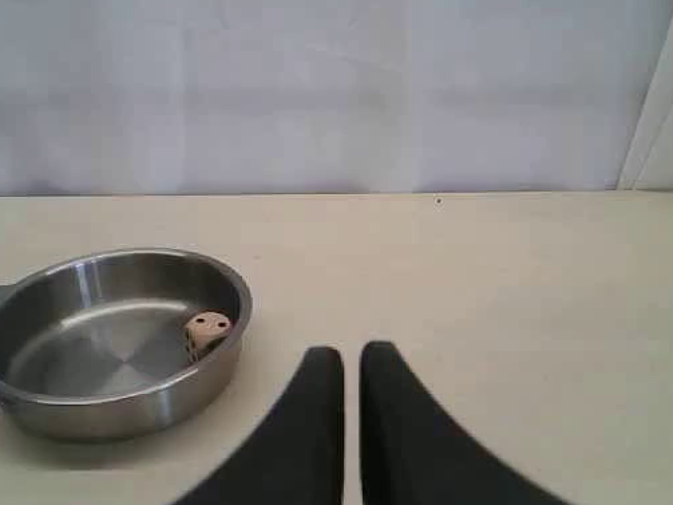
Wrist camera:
Operator: Tell me which of the bowl seen at (101, 411) and the die seen at (208, 335) is more distant from the lens. Format: JSON
Robot: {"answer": "die"}
Operator: Tell me which of point (551, 302) and point (470, 379) is more distant from the lens. Format: JSON
Robot: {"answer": "point (551, 302)"}
Operator: Tell me which of point (490, 204) and point (198, 350) is more distant from the lens. Format: JSON
Robot: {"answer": "point (490, 204)"}
Operator: Tell me which of point (257, 87) and point (534, 465) is more distant from the lens. Format: JSON
Robot: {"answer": "point (257, 87)"}
Operator: Measure the straight-line distance from the die seen at (208, 335) to the bowl seen at (101, 411). Use millimetres. A rough figure will do. Format: JSON
Robot: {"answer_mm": 96}
Operator: Is the gap between the camera and point (12, 377) smaller than 670 millimeters? Format: JSON
Robot: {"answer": true}
